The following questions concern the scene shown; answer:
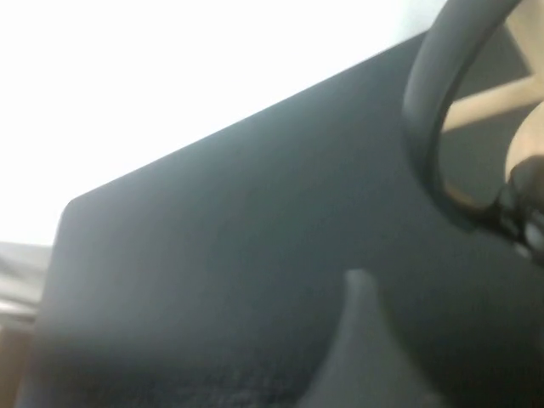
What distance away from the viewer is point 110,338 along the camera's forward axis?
66.2 cm

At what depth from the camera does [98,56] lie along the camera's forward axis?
606mm

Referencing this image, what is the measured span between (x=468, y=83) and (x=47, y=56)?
0.47 meters

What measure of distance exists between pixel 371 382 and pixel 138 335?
1.935 feet

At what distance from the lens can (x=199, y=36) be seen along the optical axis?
22.52 inches

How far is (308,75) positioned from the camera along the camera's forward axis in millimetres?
601

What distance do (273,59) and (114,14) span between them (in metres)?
0.18

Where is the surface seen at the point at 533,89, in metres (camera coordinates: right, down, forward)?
(0.213, -0.096, 0.411)

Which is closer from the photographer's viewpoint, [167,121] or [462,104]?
[462,104]

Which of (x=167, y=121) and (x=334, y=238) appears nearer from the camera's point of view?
(x=334, y=238)

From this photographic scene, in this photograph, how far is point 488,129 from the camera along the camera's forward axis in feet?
1.39

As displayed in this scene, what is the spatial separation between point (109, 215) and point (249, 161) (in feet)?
0.98

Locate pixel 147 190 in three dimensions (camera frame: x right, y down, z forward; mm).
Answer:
(-171, -28, 747)

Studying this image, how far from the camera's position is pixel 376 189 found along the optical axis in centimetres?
46.6

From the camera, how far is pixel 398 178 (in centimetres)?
45.7

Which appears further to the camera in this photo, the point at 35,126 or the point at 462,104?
the point at 35,126

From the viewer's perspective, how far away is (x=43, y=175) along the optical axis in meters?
0.80

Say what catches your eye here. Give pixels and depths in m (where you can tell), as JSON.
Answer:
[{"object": "headband", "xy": [442, 93]}, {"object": "stand", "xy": [490, 107], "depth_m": 0.431}]
